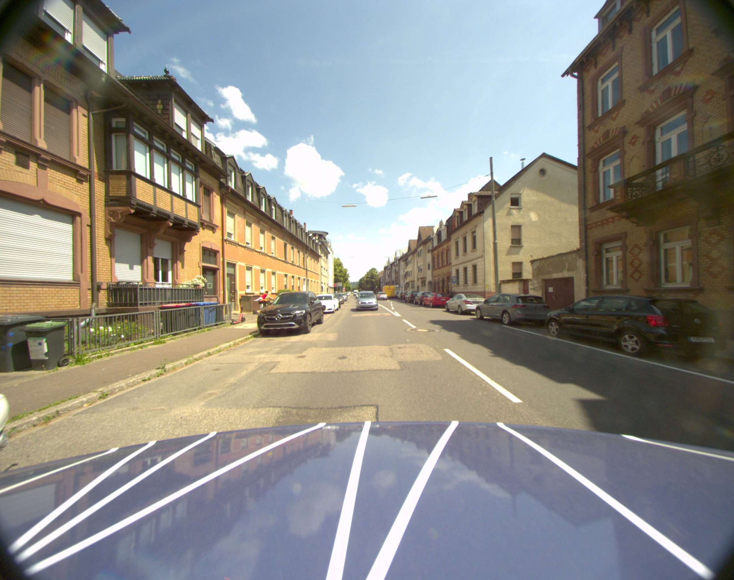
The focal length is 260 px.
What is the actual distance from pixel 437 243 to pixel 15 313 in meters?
37.5

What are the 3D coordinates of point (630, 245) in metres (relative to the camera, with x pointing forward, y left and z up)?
(9.82, -9.99, 1.79)

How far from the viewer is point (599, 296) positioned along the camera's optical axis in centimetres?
1118

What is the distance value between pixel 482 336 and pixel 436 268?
2985 centimetres

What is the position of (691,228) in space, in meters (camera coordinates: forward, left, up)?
(8.01, -10.03, 1.99)

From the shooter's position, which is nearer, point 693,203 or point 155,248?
point 693,203

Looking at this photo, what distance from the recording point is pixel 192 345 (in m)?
8.13

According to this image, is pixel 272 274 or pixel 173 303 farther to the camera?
pixel 272 274

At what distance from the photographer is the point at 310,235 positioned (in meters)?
38.0

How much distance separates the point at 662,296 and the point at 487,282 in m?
13.5

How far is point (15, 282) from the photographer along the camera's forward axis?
6.59m

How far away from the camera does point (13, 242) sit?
258 inches

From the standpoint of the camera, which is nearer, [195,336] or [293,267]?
[195,336]

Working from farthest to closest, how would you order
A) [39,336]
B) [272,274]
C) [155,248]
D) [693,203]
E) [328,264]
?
1. [328,264]
2. [272,274]
3. [155,248]
4. [693,203]
5. [39,336]

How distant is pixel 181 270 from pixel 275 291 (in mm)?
11975

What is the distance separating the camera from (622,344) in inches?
242

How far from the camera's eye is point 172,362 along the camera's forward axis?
626 centimetres

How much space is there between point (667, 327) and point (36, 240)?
1552 cm

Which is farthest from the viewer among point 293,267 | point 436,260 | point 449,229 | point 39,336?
point 436,260

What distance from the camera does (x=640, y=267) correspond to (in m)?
9.45

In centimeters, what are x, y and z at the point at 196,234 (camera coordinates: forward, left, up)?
(1189, 795, 271)

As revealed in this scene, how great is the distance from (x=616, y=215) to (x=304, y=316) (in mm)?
11889

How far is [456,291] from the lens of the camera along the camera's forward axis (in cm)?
2959
